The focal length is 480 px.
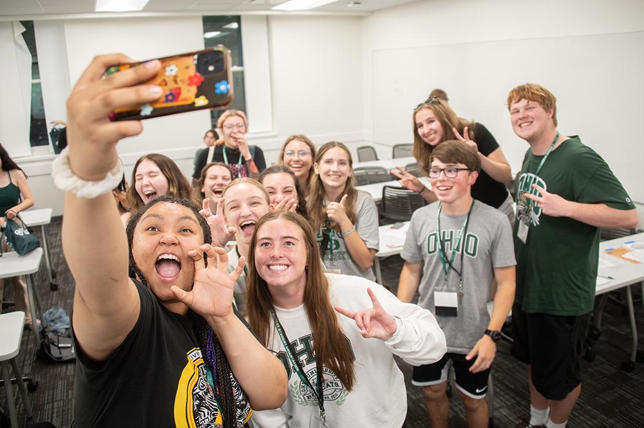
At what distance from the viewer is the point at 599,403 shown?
2.96 meters

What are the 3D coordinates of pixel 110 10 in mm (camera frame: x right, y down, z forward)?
(-3009, -2895, 6855)

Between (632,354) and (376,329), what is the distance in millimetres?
2780

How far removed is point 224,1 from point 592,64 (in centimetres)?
462

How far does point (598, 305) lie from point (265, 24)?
6971 mm

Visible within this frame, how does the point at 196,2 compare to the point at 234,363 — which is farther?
the point at 196,2

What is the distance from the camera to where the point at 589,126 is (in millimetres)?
5094

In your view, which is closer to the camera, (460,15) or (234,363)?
(234,363)

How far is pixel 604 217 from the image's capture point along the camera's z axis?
2135mm

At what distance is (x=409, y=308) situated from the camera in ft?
5.53

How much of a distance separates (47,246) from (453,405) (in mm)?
4434

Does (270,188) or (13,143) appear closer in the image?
(270,188)

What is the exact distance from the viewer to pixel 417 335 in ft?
5.08

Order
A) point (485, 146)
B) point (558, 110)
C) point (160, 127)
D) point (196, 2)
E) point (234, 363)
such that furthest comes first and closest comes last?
point (160, 127)
point (196, 2)
point (558, 110)
point (485, 146)
point (234, 363)

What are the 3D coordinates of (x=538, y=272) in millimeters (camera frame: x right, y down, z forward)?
(1059, 286, 2355)

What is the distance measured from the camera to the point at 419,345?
5.08 feet

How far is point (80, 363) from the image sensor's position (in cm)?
88

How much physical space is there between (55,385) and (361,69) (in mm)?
7586

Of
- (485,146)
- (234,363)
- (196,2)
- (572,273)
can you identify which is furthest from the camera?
(196,2)

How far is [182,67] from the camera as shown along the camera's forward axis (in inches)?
28.6

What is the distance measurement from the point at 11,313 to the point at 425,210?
96.6 inches

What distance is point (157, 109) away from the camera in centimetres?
70

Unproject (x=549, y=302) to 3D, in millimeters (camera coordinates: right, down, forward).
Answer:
(1097, 425, 2322)
